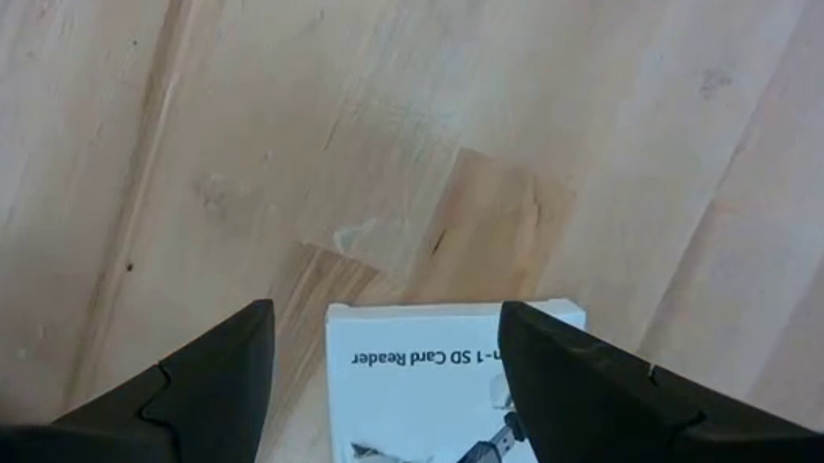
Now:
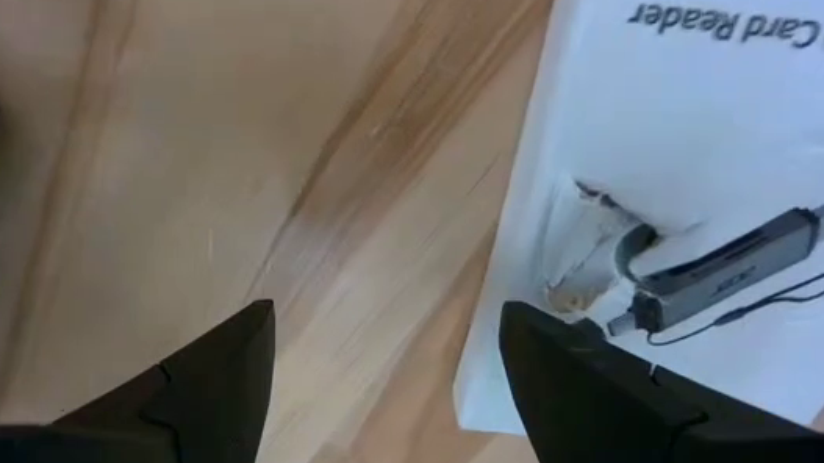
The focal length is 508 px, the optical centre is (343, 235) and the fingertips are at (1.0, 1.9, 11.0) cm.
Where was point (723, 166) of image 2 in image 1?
[430, 424]
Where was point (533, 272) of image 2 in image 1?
out of view
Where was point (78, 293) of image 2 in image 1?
out of view
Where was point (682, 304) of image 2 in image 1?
out of view
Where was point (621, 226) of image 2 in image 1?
out of view
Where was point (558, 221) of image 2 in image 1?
out of view
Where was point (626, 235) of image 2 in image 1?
out of view
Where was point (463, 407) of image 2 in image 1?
out of view
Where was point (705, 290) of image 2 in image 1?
out of view
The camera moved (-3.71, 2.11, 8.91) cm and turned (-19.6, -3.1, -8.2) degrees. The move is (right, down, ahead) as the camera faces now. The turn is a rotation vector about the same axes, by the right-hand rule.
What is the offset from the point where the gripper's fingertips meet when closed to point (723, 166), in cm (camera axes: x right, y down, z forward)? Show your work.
In image 1: (430, 424)
Lens distortion: small
With the camera's turn undone = (430, 424) rotated by (19.6, 3.1, 8.2) degrees = (438, 255)
Parallax in x = 438 - 723 = -285 px
Pixels from centre = 438 - 343 = 95 px
Depth = (focal length * move right - pixels from centre * move ahead) / parallax = (508 * (-3.71) - 95 * 8.91) / (-285) = (-1884.68 - 846.45) / (-285) = -2731.13 / (-285) = 9.6 cm
Right of the camera = (x - centre x) * depth / focal length = (723 - 343) * 9.6 / 508 = 7.2 cm
Down from the camera = (y - centre y) * depth / focal length = (166 - 235) * 9.6 / 508 = -1.3 cm
Offset = (right, down, depth) - fingertips = (7.2, -1.3, 9.6) - (1.0, 1.9, 11.0) = (6.2, -3.2, -1.4) cm
Between the fingers? no
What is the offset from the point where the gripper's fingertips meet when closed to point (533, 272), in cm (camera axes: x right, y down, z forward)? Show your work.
In image 1: out of view, so can't triangulate
Depth by eye ≈ 10.6 cm
Right of the camera = (x - centre x) * depth / focal length = (533 - 343) * 10.6 / 508 = 4.0 cm
Down from the camera = (y - centre y) * depth / focal length = (272 - 235) * 10.6 / 508 = 0.8 cm
Offset = (right, down, depth) - fingertips = (4.0, 0.8, 10.6) - (1.0, 1.9, 11.0) = (3.0, -1.1, -0.4) cm
Between the fingers? maybe
